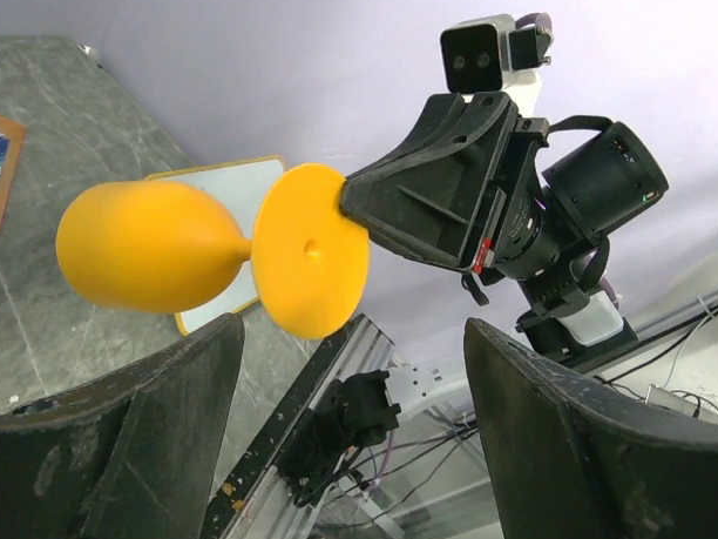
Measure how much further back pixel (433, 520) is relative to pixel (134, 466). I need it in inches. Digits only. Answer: 40.0
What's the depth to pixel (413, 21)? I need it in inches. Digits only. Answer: 26.4
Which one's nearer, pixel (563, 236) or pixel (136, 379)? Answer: pixel (136, 379)
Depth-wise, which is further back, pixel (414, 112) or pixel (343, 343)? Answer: pixel (343, 343)
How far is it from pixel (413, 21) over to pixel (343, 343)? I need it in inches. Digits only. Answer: 21.1
